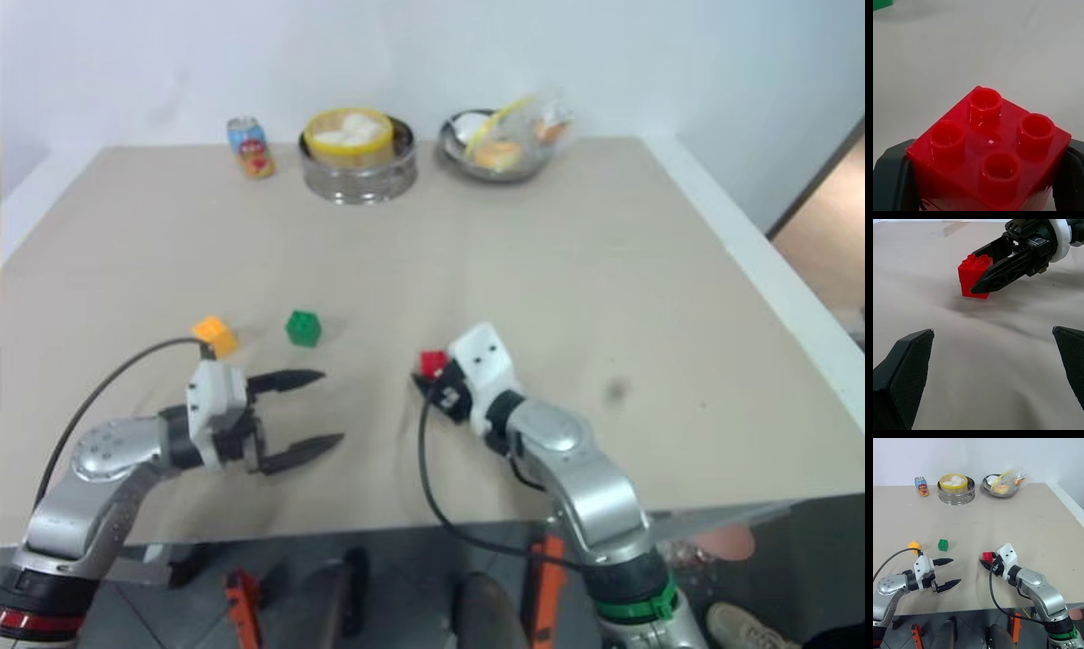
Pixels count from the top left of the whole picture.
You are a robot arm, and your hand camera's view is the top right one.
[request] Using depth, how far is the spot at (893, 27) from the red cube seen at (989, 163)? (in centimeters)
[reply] Approximately 15.8 centimeters
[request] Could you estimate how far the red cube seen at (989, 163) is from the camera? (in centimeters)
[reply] Approximately 7.3 centimeters
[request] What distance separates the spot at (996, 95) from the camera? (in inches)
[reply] Approximately 3.4 inches
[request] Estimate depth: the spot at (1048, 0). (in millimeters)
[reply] Approximately 234 millimeters
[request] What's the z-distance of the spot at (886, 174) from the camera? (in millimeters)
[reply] Approximately 72 millimeters
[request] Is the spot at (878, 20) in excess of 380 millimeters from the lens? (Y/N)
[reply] N
